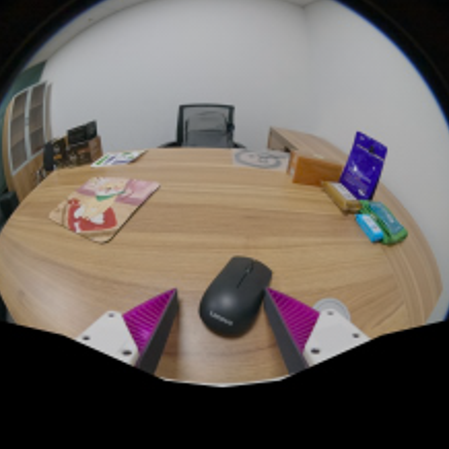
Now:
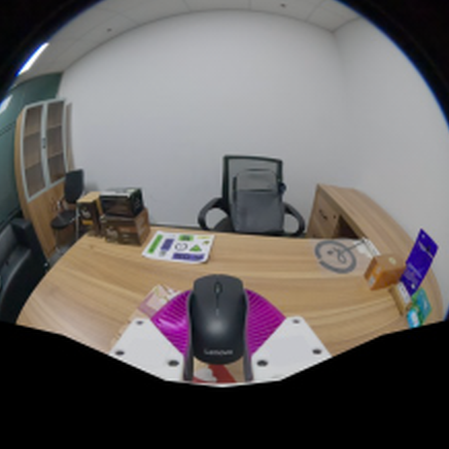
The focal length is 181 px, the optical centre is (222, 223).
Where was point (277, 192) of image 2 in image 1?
[225, 131]
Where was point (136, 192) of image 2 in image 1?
[92, 122]
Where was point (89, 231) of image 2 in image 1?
[58, 165]
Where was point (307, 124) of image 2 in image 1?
[265, 78]
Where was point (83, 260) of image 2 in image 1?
[50, 181]
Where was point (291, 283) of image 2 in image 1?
[199, 168]
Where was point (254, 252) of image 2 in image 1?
[176, 154]
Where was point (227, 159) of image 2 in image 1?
[182, 108]
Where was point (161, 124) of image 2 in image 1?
[129, 87]
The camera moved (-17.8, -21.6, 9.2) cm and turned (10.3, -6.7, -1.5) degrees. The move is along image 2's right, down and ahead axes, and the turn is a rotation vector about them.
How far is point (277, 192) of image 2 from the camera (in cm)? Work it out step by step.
In image 1: (225, 131)
Lens distortion: too large to triangulate
Estimated depth: about 110.4 cm
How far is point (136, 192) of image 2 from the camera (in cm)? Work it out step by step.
In image 1: (92, 122)
Lens distortion: too large to triangulate
Estimated depth: about 49.0 cm
